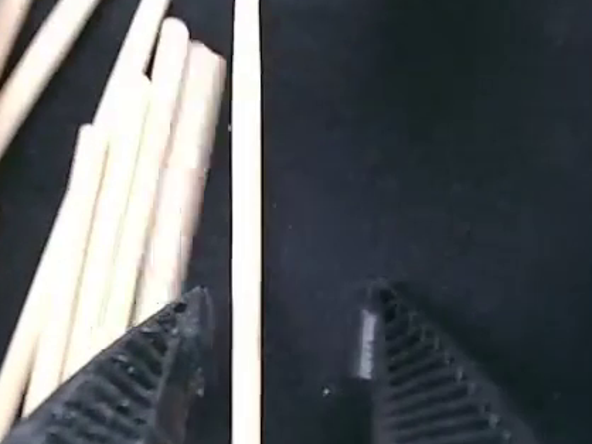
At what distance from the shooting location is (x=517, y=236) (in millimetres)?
136

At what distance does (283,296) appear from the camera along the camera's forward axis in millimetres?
135

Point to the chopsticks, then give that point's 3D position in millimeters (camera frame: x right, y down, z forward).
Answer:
(245, 109), at (-10, -23, 134)

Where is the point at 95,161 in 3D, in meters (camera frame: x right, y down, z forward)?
(-0.041, -0.012, 0.131)

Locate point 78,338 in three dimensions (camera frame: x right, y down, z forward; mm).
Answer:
(-45, 24, 131)

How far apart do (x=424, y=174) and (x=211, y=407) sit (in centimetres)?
6.6

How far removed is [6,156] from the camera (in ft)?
0.432

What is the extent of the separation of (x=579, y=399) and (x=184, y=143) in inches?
3.87

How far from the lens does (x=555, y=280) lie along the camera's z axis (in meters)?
0.137

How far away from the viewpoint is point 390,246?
0.135 meters

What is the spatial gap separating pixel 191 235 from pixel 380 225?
0.039 metres

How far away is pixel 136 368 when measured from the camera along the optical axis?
10.4cm

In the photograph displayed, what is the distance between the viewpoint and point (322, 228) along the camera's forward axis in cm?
13.5

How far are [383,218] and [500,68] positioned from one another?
3.9cm

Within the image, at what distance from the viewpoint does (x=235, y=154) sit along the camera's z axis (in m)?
0.134
